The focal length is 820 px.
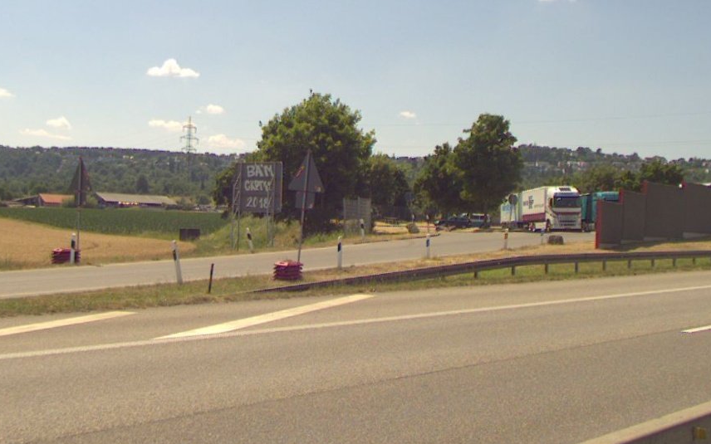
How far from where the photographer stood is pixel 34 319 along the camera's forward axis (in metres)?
12.5

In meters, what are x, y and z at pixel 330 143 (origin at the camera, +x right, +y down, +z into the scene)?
(-1.57, -4.60, 50.77)

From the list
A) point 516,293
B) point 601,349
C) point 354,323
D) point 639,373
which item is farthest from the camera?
point 516,293

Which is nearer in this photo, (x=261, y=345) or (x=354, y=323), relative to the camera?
(x=261, y=345)

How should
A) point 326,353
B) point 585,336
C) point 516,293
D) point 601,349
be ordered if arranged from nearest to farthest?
1. point 326,353
2. point 601,349
3. point 585,336
4. point 516,293

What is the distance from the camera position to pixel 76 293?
54.9 feet

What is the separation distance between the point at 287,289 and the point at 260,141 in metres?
35.2

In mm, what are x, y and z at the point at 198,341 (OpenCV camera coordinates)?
(-2057, 1509, 10608)

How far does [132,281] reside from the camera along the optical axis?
1999cm

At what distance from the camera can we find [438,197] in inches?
3098

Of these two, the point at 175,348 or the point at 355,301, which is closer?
the point at 175,348

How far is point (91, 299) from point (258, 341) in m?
5.91

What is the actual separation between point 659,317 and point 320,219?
3813 cm

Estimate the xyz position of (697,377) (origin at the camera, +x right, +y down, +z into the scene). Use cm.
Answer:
(342, 152, 895)

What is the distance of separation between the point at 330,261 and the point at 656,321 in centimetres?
1599

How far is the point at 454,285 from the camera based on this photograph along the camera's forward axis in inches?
872

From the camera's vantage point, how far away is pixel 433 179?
7751cm

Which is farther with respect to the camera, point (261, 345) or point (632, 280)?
point (632, 280)

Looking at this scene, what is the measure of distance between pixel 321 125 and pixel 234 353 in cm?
4285

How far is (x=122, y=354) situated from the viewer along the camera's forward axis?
30.8ft

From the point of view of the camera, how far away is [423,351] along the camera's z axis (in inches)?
405

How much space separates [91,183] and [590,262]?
19457 mm

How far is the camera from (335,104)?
52735 mm
